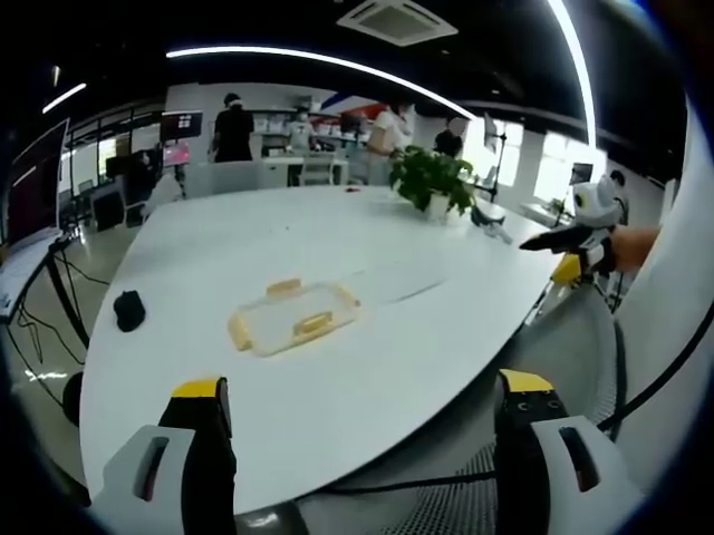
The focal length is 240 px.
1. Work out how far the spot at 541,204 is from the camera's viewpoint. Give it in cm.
about 425.7 centimeters
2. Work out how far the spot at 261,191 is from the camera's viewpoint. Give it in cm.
about 106.3 centimeters
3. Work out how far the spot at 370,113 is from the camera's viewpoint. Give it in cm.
about 514.7 centimeters
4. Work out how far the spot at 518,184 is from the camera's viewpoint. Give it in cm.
about 462.2 centimeters
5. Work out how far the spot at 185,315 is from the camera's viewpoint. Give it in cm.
about 29.3 centimeters
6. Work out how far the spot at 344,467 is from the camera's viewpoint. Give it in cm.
about 16.3 centimeters
